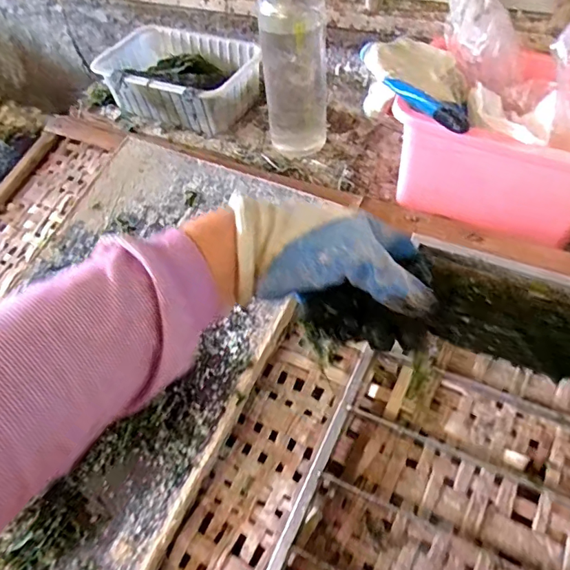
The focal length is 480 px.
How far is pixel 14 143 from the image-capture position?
122.7 cm

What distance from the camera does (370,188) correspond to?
69.5 cm

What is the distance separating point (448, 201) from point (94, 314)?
0.512 meters

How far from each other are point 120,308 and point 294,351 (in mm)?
286

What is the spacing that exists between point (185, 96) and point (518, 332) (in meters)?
0.598

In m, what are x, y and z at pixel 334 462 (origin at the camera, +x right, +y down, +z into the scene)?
(0.046, 0.166, 0.449)

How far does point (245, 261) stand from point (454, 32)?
1.577 feet

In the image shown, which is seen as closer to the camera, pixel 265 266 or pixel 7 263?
pixel 265 266

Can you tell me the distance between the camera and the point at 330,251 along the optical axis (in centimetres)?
29.0

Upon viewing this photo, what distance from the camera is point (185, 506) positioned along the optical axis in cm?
44.6

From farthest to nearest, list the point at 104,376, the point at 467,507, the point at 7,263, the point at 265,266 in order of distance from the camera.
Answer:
the point at 7,263, the point at 467,507, the point at 265,266, the point at 104,376

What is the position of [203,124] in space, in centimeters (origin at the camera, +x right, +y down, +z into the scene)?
(-13.2, -26.0, 77.9)

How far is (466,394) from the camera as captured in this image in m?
0.453

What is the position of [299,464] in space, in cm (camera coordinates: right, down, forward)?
(1.3, 16.9, 45.6)

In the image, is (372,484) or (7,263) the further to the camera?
(7,263)

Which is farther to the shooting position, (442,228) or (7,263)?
(7,263)

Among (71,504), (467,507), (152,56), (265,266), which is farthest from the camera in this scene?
(152,56)

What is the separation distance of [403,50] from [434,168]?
142 millimetres

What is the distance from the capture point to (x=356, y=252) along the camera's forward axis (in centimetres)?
29.5

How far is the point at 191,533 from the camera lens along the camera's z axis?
0.444m

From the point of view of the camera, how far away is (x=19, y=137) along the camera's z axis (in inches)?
49.08

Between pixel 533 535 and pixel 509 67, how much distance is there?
0.511m

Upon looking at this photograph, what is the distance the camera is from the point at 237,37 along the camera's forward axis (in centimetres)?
81.2
